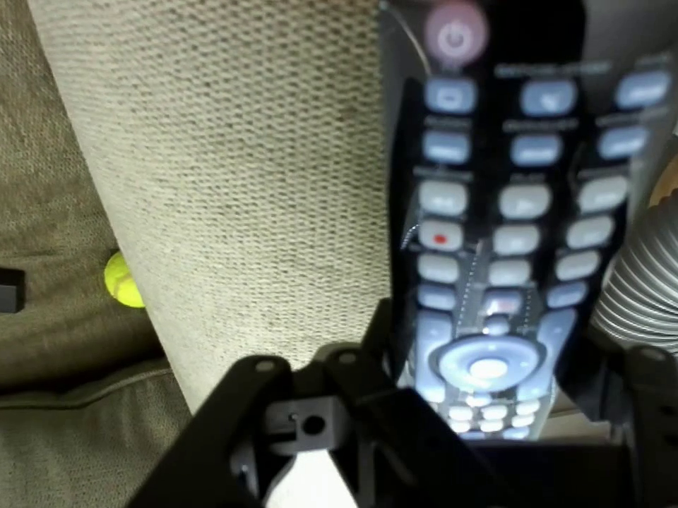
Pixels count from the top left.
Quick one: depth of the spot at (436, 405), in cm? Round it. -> 14 cm
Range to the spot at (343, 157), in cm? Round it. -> 17 cm
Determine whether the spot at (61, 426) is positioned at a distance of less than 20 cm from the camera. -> no
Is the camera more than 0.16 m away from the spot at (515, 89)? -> no
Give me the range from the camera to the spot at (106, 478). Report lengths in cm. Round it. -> 50 cm
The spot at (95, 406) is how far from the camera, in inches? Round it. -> 21 in
